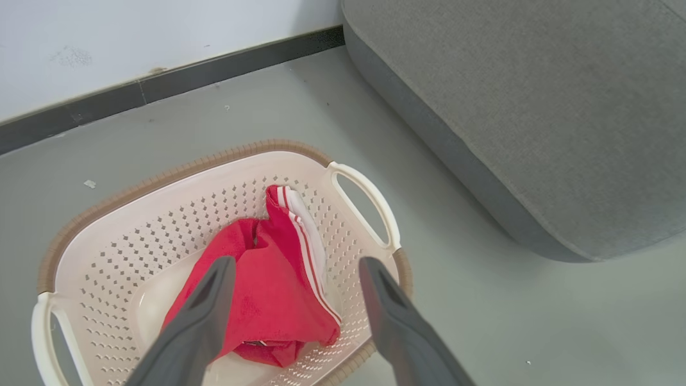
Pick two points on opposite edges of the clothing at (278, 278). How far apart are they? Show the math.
Real size ~ 18.2 cm
Edges: (236, 353), (312, 220)
Size in the image = sqrt((312 - 236)**2 + (353 - 220)**2) = 153 px
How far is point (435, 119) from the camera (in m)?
0.48
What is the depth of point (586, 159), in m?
0.33
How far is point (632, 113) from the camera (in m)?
0.29
